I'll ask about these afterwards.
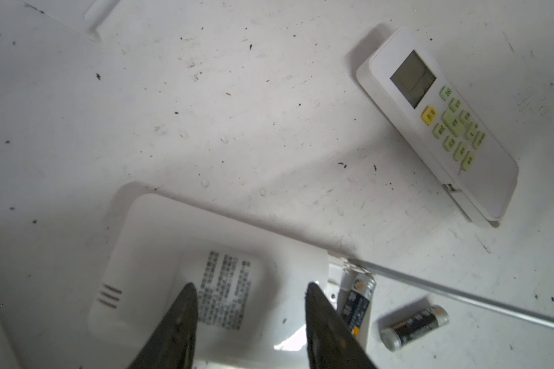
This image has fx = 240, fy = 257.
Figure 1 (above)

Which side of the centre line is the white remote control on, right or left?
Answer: Right
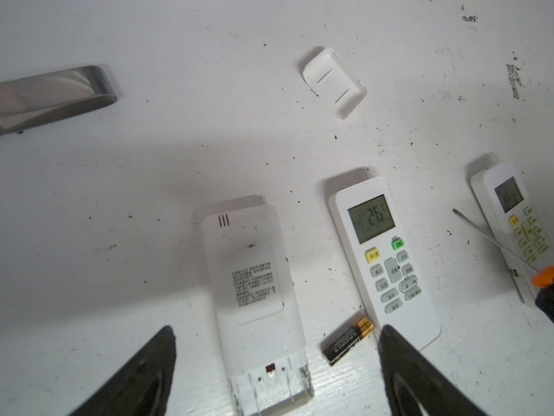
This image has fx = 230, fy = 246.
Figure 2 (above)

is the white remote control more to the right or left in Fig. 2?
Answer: Right
